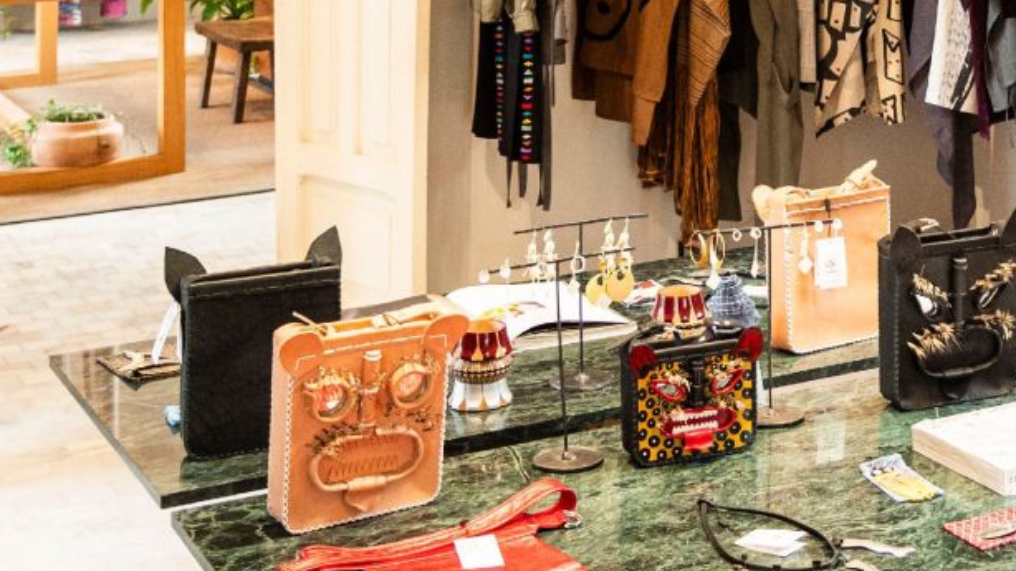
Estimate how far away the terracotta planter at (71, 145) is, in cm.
693.0
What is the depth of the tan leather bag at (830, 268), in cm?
293.8
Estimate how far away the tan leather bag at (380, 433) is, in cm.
233.2
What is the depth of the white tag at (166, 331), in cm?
285.2
